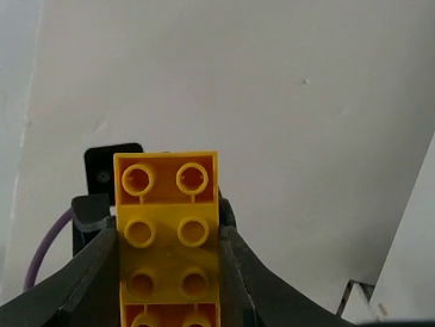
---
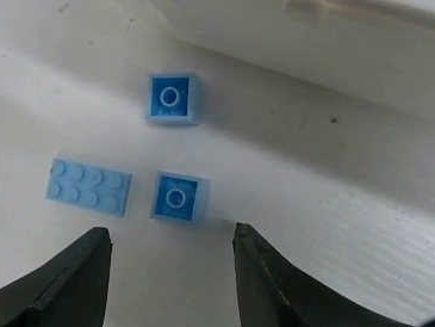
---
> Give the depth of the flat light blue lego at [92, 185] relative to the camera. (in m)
Roughly 0.17 m
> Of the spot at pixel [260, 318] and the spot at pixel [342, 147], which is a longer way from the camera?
The spot at pixel [342, 147]
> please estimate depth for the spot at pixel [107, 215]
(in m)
Roughly 0.17 m
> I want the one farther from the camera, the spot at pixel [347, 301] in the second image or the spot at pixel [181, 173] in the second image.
The spot at pixel [181, 173] in the second image
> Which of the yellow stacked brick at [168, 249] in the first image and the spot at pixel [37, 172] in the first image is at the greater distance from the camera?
The spot at pixel [37, 172] in the first image
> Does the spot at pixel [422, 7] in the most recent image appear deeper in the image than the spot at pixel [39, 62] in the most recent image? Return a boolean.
False
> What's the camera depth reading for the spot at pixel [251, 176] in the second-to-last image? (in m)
Roughly 0.70 m
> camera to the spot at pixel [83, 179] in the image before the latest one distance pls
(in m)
Roughly 0.70 m
